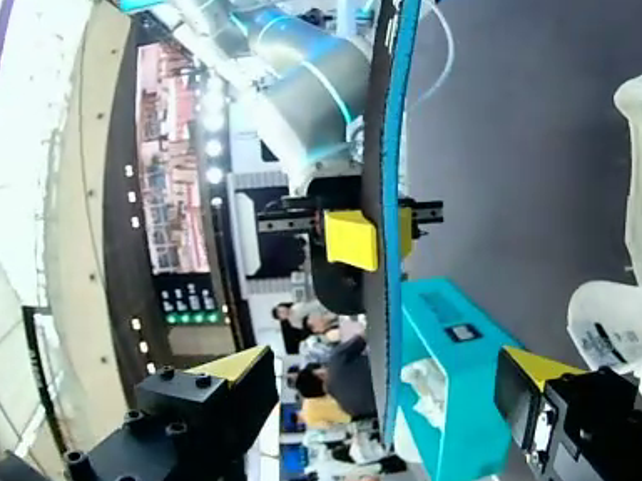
The z-distance from the camera to the spot at (542, 124) is fifteen inches.
Measured from the camera, the spot at (131, 258) is two hundred thirty-eight inches away.
The z-distance from the camera to the spot at (565, 309) is fourteen inches.
Relative to the spot at (482, 405), the spot at (228, 169) is further back by two hundred forty-four inches.
The camera is separated from the spot at (331, 72) by fourteen inches.
The range from the camera to the spot at (636, 291) is six inches.
